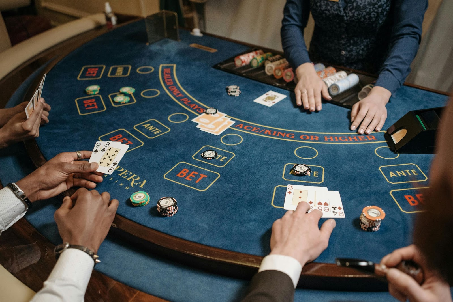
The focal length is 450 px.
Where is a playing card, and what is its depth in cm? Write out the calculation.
Pixel: (111, 157)
Edges: (100, 172), (122, 144)
Apparent size = sqrt((122 - 100)**2 + (172 - 144)**2) = 36 px
Physical size ~ 8.1 cm
Distance = focal length * physical size / apparent size = 450 * 8.1 / 36 = 101.2 cm
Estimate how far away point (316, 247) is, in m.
0.796
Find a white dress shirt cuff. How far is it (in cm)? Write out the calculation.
Pixel: (282, 266)
Edges: (262, 259), (301, 272)
Apparent size = sqrt((301 - 262)**2 + (272 - 259)**2) = 41 px
Physical size ~ 6.9 cm
Distance = focal length * physical size / apparent size = 450 * 6.9 / 41 = 75.7 cm
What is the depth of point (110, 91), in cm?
133.6
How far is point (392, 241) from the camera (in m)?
0.827
